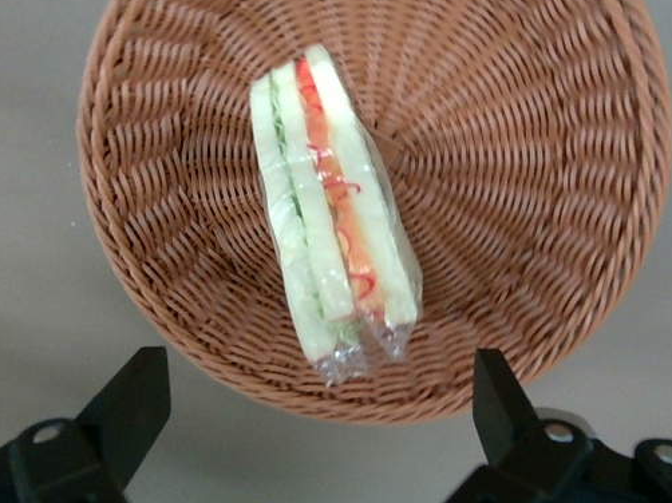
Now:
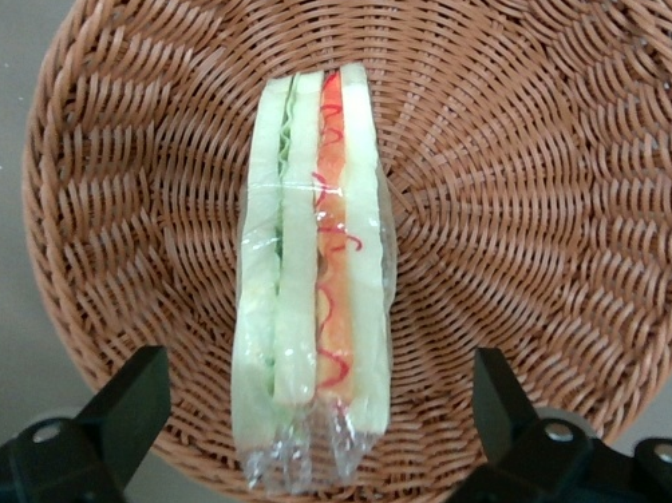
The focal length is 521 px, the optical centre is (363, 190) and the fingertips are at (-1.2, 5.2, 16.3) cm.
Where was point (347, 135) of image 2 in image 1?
[324, 106]
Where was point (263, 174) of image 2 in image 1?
[269, 158]
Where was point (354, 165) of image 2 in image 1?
[336, 127]
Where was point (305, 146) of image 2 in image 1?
[296, 125]
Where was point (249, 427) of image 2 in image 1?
[314, 344]
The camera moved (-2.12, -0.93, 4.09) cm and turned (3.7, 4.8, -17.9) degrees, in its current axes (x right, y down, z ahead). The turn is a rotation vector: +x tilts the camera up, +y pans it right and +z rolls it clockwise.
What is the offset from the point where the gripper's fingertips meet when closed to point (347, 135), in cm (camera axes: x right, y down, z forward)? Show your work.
Same point in image 1: (324, 106)
Lens distortion: small
Without the rotation = (324, 106) rotated by (-3.7, -4.8, 17.9) degrees = (304, 125)
Parallax in x = 304 - 347 = -43 px
Pixels from centre = 304 - 363 = -59 px
Depth = (focal length * move right - pixels from centre * move ahead) / parallax = (521 * (-2.12) - (-59) * 4.09) / (-43) = (-1104.52 - (-241.31)) / (-43) = -863.21 / (-43) = 20.1 cm
Right of the camera = (x - centre x) * depth / focal length = (347 - 363) * 20.1 / 521 = -0.6 cm
Down from the camera = (y - centre y) * depth / focal length = (135 - 190) * 20.1 / 521 = -2.1 cm
From the fingertips = (right, down, depth) - fingertips = (-0.6, -2.1, 20.1) - (-1.2, 5.2, 16.3) = (0.6, -7.3, 3.8) cm
Between the fingers? no
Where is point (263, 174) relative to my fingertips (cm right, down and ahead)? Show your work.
Same point in image 1: (269, 158)
Lens distortion: small
Without the rotation = (269, 158) rotated by (-3.7, -4.8, 17.9) degrees = (234, 156)
Parallax in x = 234 - 263 = -29 px
Pixels from centre = 234 - 363 = -129 px
Depth = (focal length * move right - pixels from centre * move ahead) / parallax = (521 * (-2.12) - (-129) * 4.09) / (-29) = (-1104.52 - (-527.61)) / (-29) = -576.91 / (-29) = 19.9 cm
Right of the camera = (x - centre x) * depth / focal length = (263 - 363) * 19.9 / 521 = -3.8 cm
Down from the camera = (y - centre y) * depth / focal length = (174 - 190) * 19.9 / 521 = -0.6 cm
From the fingertips = (right, down, depth) - fingertips = (-3.8, -0.6, 19.9) - (-1.2, 5.2, 16.3) = (-2.6, -5.8, 3.6) cm
Between the fingers? no
